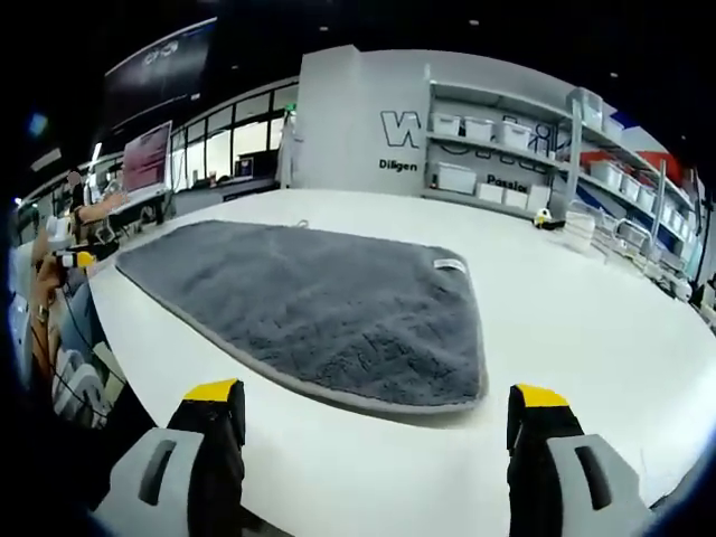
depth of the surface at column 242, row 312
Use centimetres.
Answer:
About 21.8 cm from the camera.
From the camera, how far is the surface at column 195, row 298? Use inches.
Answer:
The camera is 9.1 in from the surface at column 195, row 298.
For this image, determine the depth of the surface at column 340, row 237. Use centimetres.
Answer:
Roughly 43.4 cm from the viewpoint.
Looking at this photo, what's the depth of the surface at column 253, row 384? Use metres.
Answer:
Close to 0.149 m.
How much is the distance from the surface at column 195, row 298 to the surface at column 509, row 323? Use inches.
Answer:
It's about 14.7 in.
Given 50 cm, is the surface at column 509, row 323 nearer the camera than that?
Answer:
Yes
